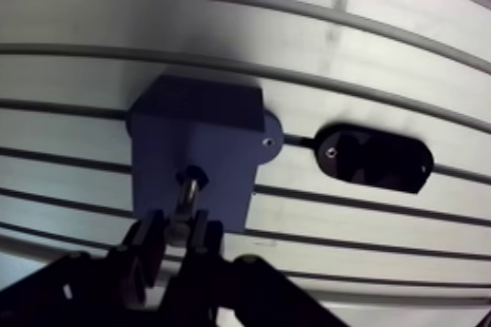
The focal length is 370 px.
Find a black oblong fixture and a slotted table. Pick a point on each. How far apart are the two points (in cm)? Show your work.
Black oblong fixture: at (377, 160), depth ≈ 26.8 cm
Slotted table: at (43, 124), depth ≈ 27.1 cm
Difference in the image plane ≈ 27.4 cm
Depth difference = 27.1 - 26.8 = 0.3 cm
Total distance = √(difference in the image plane² + depth difference²) = √(27.4² + 0.3²) = 27.4 cm
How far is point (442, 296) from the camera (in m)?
0.396
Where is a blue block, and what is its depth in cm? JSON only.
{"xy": [213, 143], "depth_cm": 20.2}
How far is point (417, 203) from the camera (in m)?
0.312
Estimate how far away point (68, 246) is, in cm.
35.7
